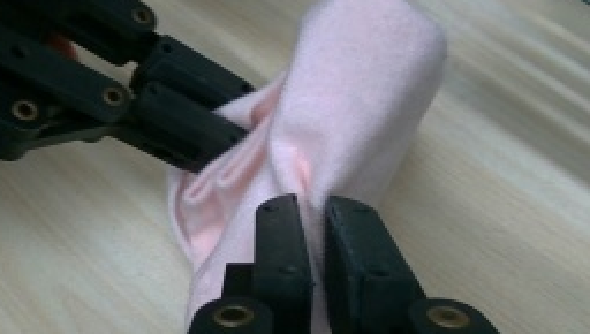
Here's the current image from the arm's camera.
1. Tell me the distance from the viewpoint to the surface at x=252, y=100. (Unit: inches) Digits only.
5.5
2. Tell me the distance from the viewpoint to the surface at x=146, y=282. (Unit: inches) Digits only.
6.7
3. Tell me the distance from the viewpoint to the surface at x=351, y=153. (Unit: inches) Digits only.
3.7
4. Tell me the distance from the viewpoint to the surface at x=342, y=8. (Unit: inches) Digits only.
4.0
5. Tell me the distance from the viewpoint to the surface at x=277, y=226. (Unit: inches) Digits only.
3.2
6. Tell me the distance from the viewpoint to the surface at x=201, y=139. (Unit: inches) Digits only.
5.2
